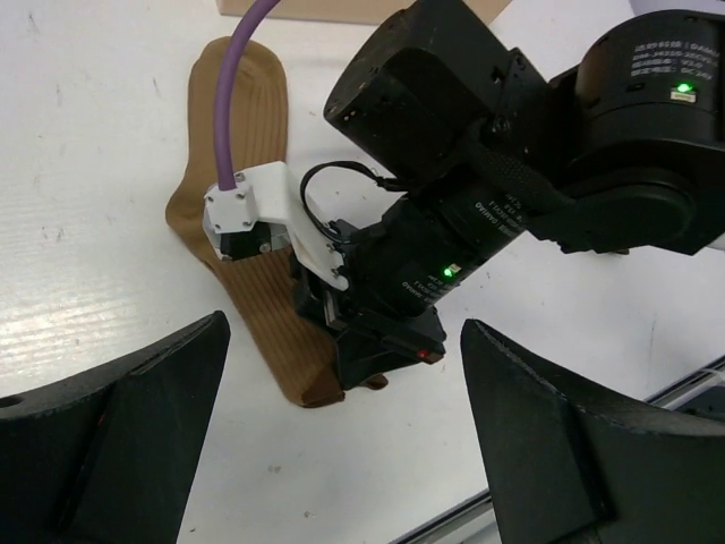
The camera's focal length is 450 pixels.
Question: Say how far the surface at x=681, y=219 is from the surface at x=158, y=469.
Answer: 6.9 inches

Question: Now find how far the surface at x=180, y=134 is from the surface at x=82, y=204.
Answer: 3.4 inches

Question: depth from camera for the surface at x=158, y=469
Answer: 4.0 inches

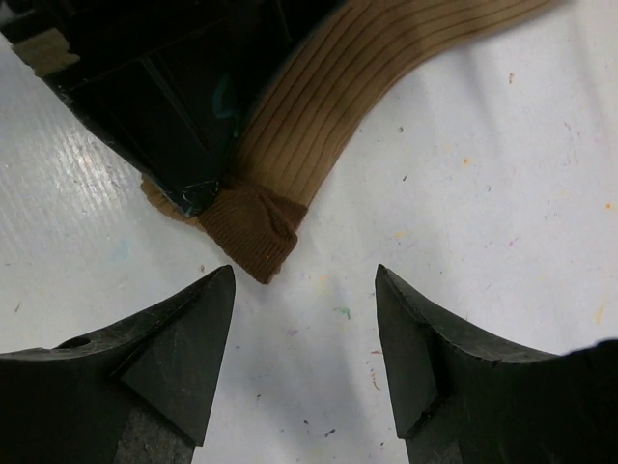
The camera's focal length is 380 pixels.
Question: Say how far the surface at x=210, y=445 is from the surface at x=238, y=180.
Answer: 5.4 inches

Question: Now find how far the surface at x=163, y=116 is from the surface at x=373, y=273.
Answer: 5.2 inches

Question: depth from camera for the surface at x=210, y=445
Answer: 7.7 inches

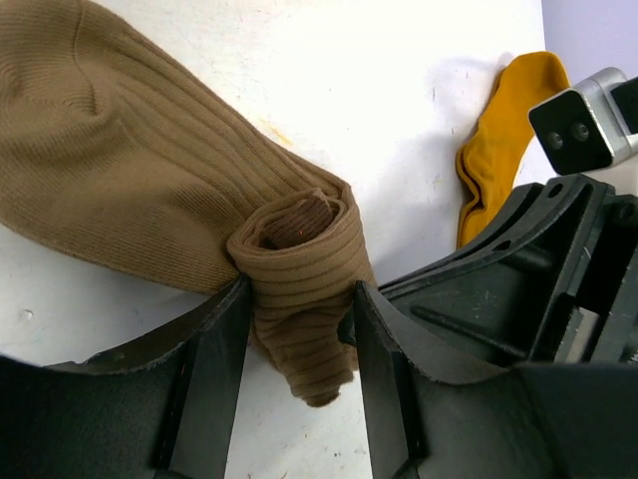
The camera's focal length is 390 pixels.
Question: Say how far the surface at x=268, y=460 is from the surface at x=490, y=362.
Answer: 4.2 inches

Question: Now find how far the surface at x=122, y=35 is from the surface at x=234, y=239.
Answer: 3.1 inches

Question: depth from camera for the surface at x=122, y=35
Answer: 5.1 inches

